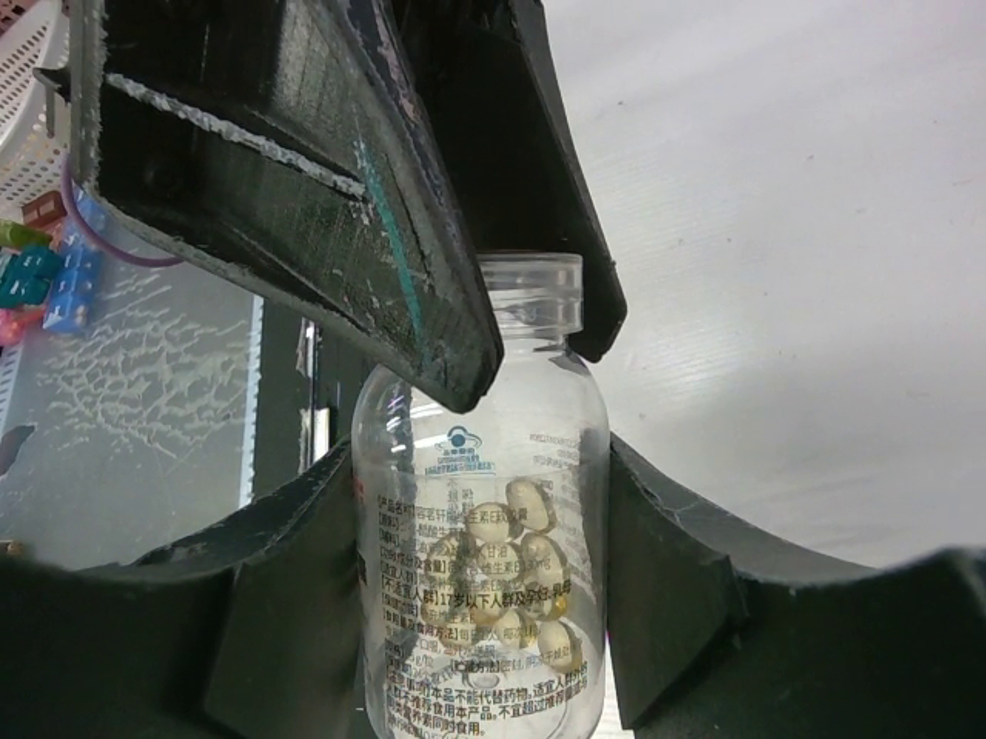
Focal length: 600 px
| claw tip to the pill bottle at pixel (484, 501) distance | 5 centimeters |
